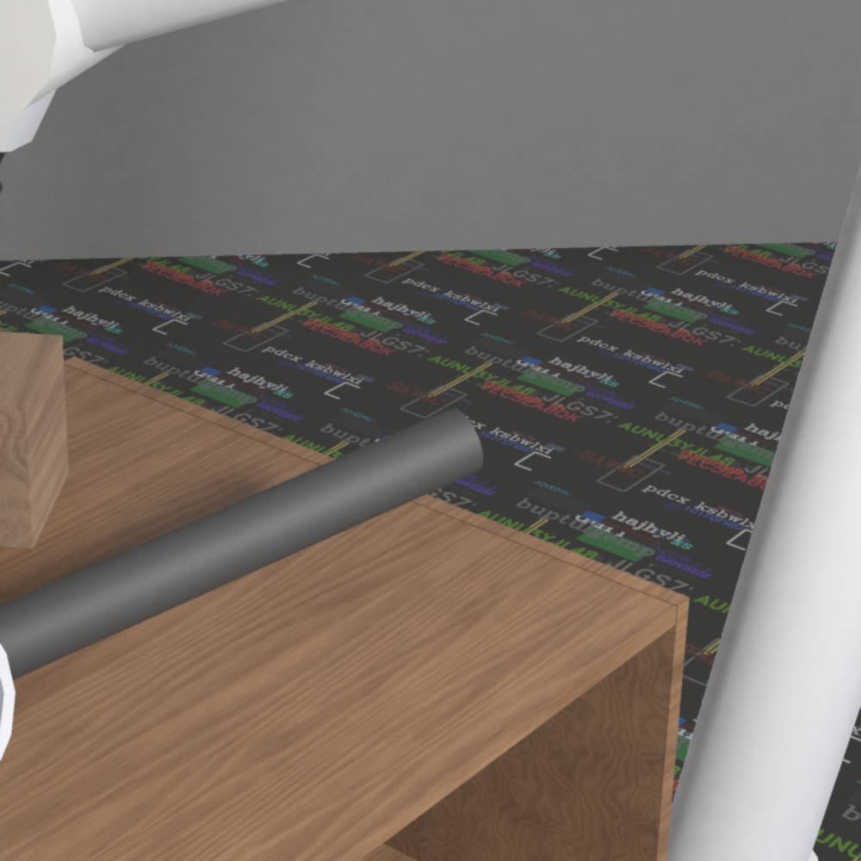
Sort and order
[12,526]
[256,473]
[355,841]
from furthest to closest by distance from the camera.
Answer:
[256,473] → [12,526] → [355,841]

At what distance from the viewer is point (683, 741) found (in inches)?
123.22

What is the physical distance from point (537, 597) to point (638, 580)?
37 mm

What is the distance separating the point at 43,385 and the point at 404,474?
0.499 feet

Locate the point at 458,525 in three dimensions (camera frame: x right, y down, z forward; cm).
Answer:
(1.0, 3.4, 87.0)

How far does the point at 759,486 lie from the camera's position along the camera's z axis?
3.756 meters

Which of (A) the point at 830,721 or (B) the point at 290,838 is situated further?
(A) the point at 830,721

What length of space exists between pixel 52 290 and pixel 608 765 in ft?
11.715

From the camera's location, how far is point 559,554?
85.2cm

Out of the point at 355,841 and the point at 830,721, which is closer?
the point at 355,841

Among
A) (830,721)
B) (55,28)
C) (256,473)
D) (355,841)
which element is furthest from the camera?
(830,721)

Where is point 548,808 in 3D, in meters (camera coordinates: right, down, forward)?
(0.043, 0.139, 0.896)

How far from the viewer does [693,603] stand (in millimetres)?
3437

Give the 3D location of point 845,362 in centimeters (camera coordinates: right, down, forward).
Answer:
(18.1, -3.0, 106.7)

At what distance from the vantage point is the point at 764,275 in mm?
4492

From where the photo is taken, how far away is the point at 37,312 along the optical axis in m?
4.260

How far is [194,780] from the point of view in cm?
72.7

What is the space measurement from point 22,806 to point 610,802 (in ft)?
0.809

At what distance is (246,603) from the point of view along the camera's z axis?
0.818m

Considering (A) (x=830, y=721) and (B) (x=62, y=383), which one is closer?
(B) (x=62, y=383)

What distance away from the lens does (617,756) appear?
86.5 cm

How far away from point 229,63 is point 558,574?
3.592m

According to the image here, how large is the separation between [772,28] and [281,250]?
3.233 feet
